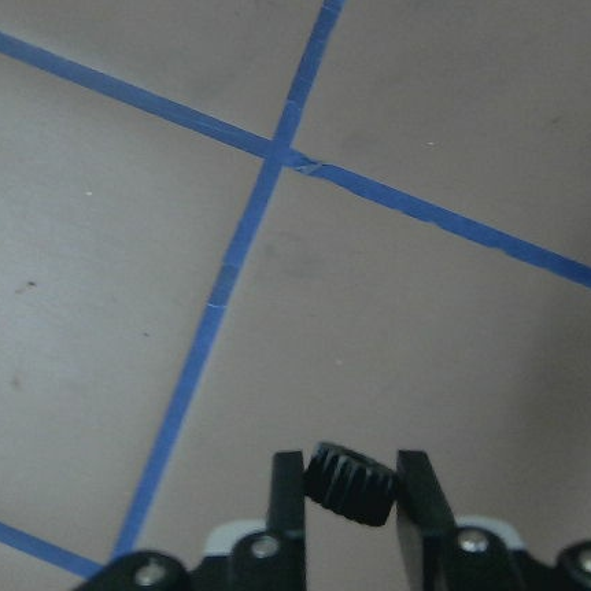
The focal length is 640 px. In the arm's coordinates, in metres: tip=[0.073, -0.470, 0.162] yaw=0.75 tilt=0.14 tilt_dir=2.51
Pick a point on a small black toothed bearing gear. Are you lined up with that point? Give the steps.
Small black toothed bearing gear: at (351, 481)
Spot straight below the gripper: (350, 491)
Gap right in the picture ≈ 0.000 m
Gap up in the picture ≈ 0.007 m
Picture right, in the arm's axes = (cos(yaw), sin(yaw)) = (cos(0.75), sin(0.75)) = (0.732, 0.682)
Picture up, in the arm's axes = (-sin(yaw), cos(yaw)) = (-0.682, 0.732)
Move = gap right * picture right + gap up * picture up = 0.000 * (0.732, 0.682) + 0.007 * (-0.682, 0.732) = (-0.005, 0.005) m
New position = tip + move = (0.073, -0.470) + (-0.005, 0.005) = (0.068, -0.465) m
Distance to move = sqrt((-0.005)^2 + 0.005^2) = 0.007 m
Lined up (within 0.02 m)? 0.007 < 0.02, so yes
